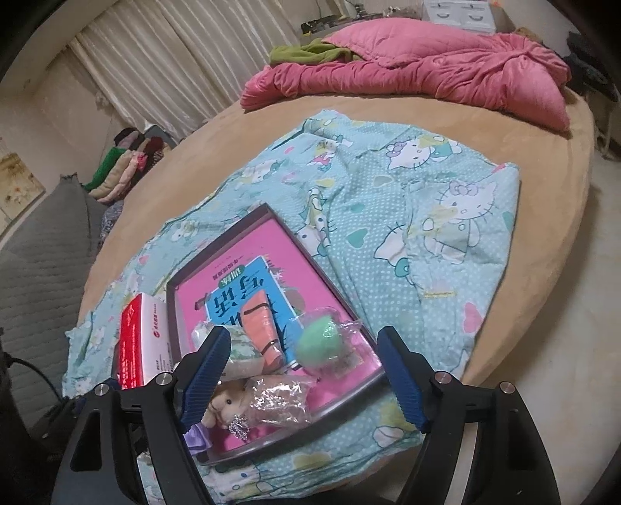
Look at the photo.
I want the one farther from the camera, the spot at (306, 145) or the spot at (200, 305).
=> The spot at (306, 145), it's more distant.
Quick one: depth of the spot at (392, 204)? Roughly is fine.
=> Maybe 29 cm.
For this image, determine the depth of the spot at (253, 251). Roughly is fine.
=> It's about 36 cm away.
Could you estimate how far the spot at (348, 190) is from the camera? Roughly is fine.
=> Depth: 33 cm.
